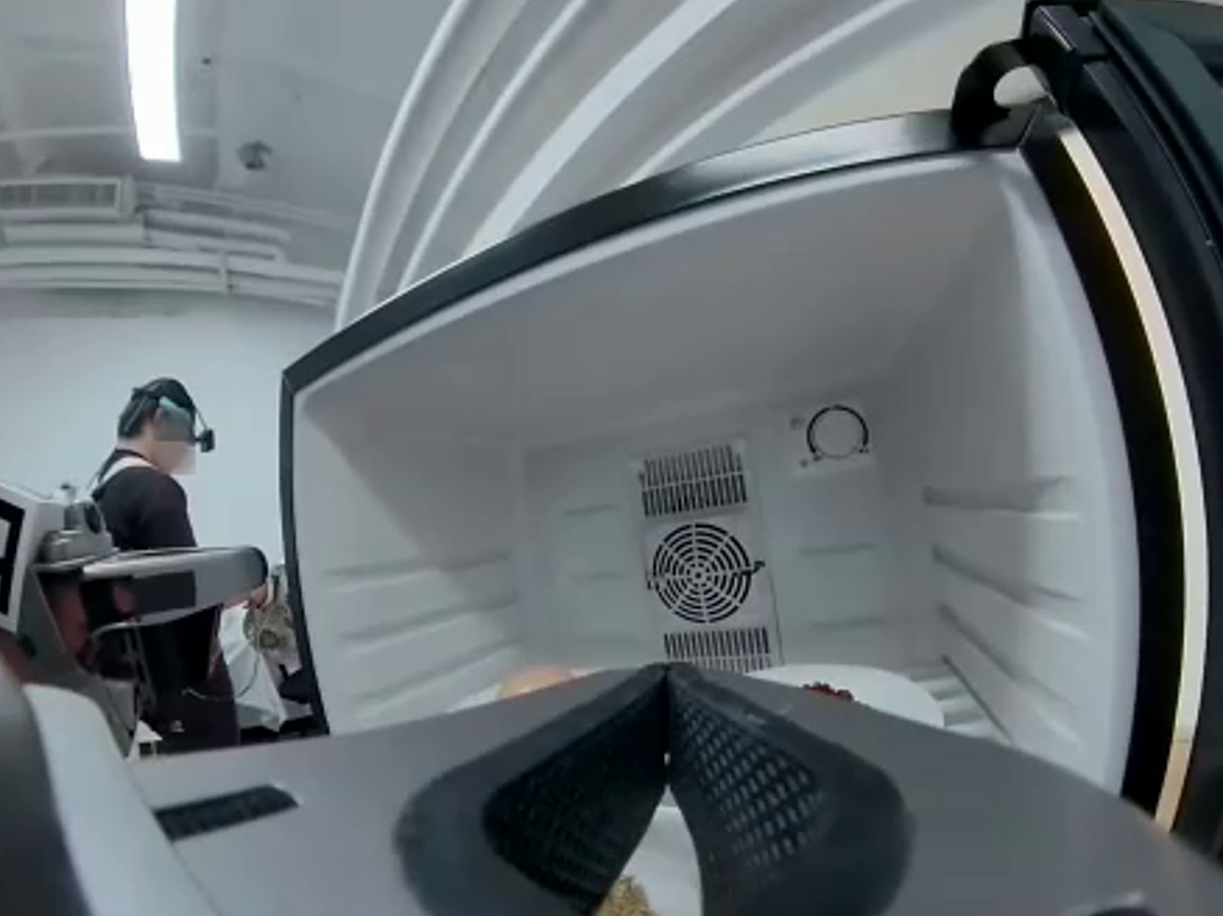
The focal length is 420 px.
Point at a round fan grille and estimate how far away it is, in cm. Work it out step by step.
Location: (705, 568)
Edges: (666, 536), (739, 609)
Span in pixels = sqrt((739 - 666)^2 + (609 - 536)^2) = 103 px
Physical span ≈ 8.3 cm
Depth = focal length * physical span / span in pixels = 420 * 8.3 / 103 = 33.8 cm
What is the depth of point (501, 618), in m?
0.343
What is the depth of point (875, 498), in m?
0.296
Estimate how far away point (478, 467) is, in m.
0.350
